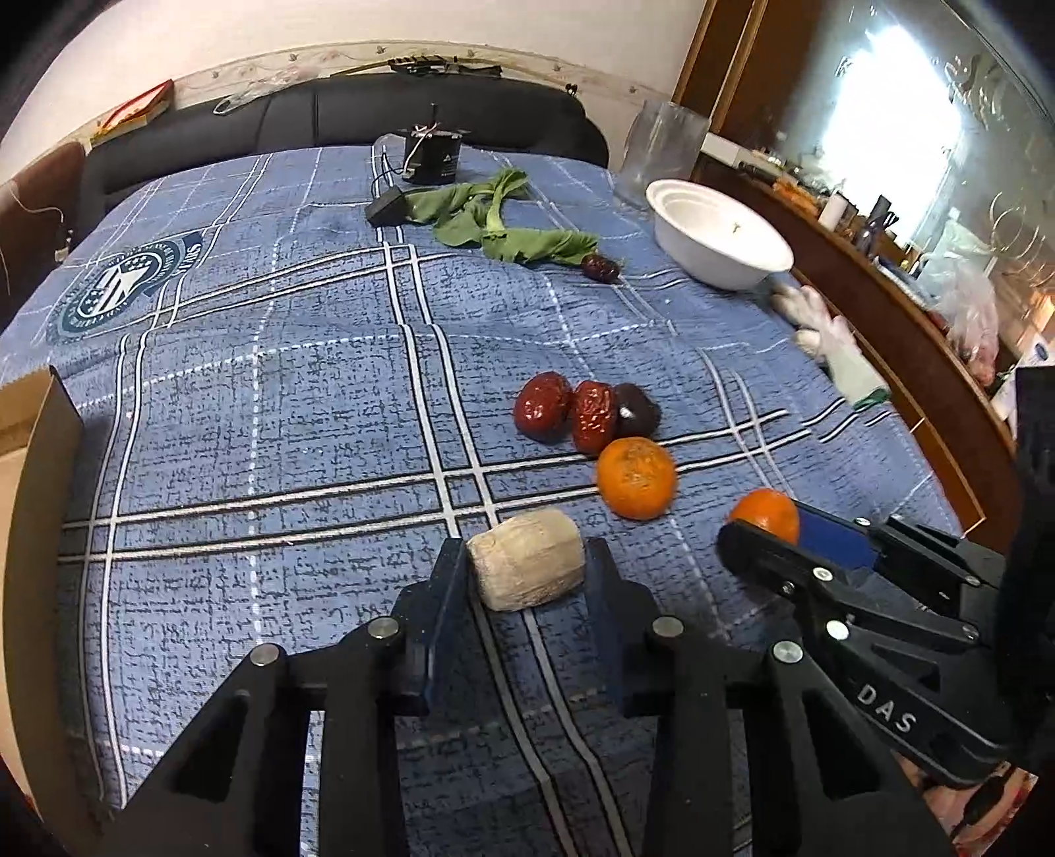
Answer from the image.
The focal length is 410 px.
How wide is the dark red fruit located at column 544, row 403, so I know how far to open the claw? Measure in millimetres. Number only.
21
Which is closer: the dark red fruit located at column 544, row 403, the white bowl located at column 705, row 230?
dark red fruit
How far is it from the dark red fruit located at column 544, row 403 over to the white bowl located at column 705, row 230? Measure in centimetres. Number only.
33.1
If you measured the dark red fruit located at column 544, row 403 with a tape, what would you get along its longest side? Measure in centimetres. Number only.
2.9
